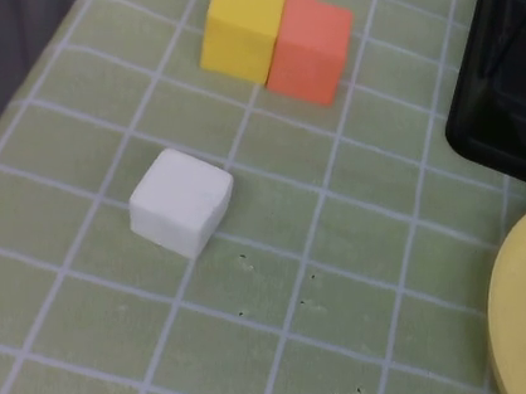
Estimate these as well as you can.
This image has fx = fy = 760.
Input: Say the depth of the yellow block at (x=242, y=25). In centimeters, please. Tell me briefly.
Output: Somewhere near 38.7 centimetres.
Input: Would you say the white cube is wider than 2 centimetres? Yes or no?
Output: yes
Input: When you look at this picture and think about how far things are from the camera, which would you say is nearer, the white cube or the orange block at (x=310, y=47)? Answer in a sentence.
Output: The nearer one is the white cube.
